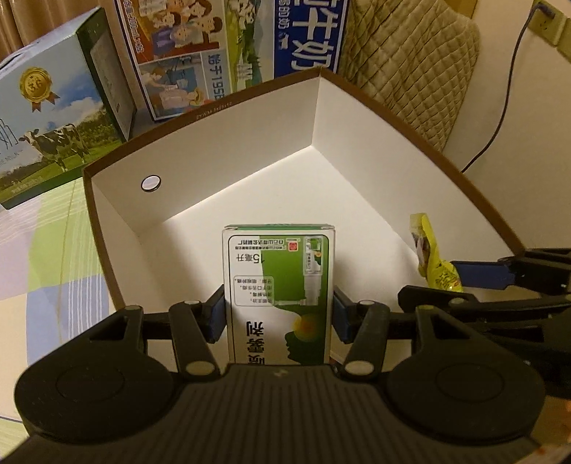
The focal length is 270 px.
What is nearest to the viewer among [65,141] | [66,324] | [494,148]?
[66,324]

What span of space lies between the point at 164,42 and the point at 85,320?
32.8 centimetres

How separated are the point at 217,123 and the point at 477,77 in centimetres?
63.2

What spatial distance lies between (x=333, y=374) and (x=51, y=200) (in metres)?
0.422

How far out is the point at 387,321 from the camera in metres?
0.085

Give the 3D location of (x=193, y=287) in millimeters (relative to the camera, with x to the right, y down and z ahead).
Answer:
(-87, 52, 242)

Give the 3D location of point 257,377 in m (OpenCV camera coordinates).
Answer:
(-0.006, 0.035, 0.058)

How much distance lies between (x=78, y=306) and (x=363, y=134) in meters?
0.347

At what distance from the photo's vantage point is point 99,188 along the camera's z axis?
0.183 metres

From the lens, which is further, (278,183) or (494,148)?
(494,148)

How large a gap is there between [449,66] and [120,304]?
649 mm

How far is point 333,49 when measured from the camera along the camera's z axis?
291 millimetres

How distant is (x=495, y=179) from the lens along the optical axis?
0.522 metres

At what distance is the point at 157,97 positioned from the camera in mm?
312

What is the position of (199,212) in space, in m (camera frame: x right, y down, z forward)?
(-0.091, -0.021, 0.280)

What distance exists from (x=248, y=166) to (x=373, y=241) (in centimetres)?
15.7

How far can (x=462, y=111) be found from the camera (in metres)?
0.541

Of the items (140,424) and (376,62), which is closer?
(140,424)

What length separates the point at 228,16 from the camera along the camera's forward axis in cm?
23.3

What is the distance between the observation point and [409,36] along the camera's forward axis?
343mm

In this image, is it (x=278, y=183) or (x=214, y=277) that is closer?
(x=214, y=277)

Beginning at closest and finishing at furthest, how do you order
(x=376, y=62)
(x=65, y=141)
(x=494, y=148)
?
1. (x=65, y=141)
2. (x=376, y=62)
3. (x=494, y=148)

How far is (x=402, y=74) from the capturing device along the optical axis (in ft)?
1.318
